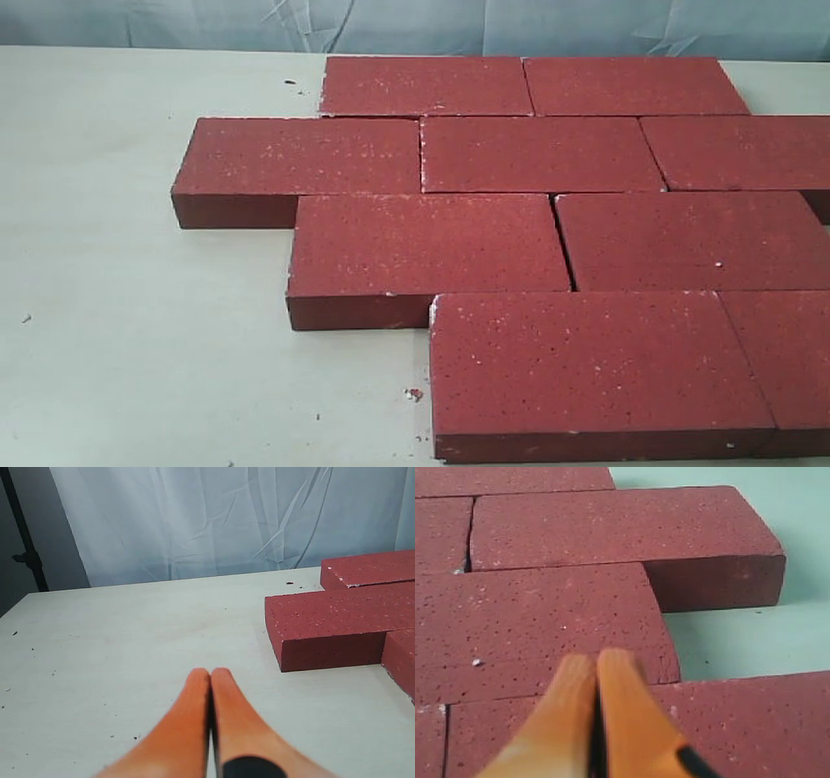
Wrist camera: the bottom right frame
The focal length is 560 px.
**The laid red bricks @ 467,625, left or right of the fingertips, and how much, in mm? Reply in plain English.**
Seen from the wrist camera, the laid red bricks @ 467,625 is offset from the fingertips by 80 millimetres to the left.

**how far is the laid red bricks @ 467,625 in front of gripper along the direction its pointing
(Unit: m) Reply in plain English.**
The approach depth from the fingertips to the laid red bricks @ 467,625 is about 0.204 metres.

